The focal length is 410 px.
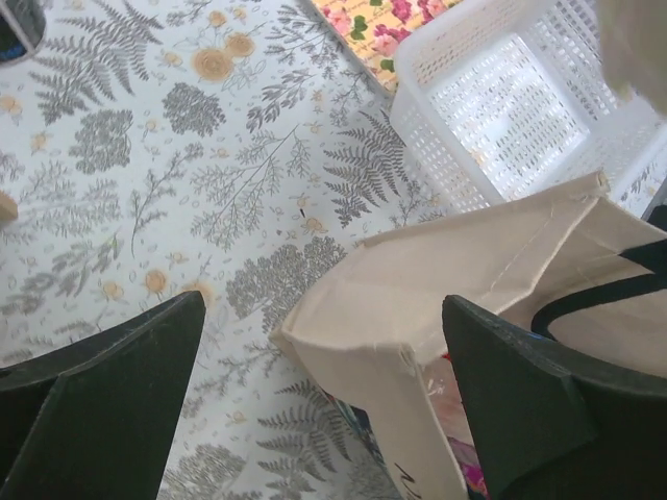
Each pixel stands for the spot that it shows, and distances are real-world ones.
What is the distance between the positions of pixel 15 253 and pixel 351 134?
0.35 m

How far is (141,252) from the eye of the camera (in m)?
0.38

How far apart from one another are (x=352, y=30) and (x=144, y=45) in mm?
240

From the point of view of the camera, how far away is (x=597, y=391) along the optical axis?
6.5cm

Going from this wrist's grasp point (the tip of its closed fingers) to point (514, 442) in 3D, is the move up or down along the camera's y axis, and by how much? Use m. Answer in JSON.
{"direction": "down", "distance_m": 0.026}

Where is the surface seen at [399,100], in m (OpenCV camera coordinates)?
(0.078, -0.160, 0.425)

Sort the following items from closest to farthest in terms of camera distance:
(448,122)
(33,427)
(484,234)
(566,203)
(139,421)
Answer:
(33,427) → (139,421) → (566,203) → (484,234) → (448,122)

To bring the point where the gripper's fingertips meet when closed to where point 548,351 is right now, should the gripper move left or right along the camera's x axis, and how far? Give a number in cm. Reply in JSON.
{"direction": "right", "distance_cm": 5.2}

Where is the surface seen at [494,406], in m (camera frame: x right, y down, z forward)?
(0.043, 0.039, 0.104)

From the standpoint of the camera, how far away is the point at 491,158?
52.1 cm

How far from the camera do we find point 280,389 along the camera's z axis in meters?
0.39

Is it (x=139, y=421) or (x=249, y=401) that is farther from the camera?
(x=249, y=401)

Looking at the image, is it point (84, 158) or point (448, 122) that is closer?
point (84, 158)

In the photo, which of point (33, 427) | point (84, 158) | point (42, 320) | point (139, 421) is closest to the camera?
point (33, 427)

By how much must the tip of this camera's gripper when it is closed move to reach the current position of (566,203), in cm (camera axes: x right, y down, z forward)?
(12.6, -4.4, 6.0)

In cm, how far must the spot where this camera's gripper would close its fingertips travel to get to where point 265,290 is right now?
26.3

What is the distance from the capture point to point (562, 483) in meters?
0.08

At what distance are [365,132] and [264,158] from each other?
12.7cm

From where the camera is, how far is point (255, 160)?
1.407 feet

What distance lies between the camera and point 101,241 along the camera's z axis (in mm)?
369

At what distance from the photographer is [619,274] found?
250mm

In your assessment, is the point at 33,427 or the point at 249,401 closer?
the point at 33,427

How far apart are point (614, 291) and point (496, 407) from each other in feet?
0.69

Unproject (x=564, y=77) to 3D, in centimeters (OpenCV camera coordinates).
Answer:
(34.1, -25.1, 57.6)

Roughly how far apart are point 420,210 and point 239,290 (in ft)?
0.75

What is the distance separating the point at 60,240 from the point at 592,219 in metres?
0.40

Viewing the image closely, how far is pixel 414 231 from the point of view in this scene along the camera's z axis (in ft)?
1.11
